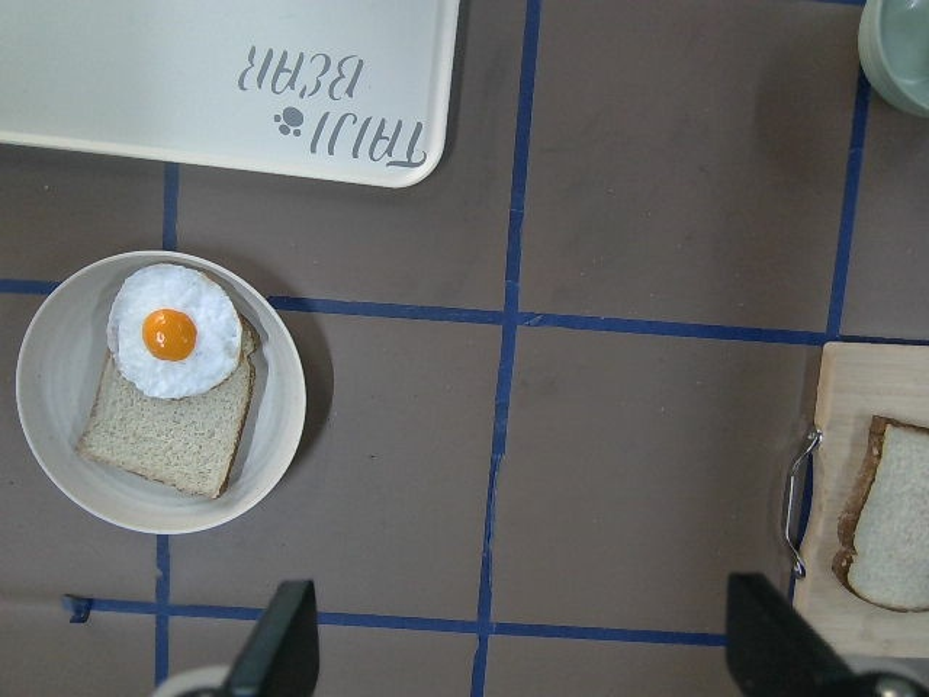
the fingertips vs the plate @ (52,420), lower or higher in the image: lower
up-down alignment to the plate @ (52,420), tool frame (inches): 1 down
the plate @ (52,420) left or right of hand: left
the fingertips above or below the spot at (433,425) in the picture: below
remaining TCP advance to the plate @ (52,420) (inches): 12
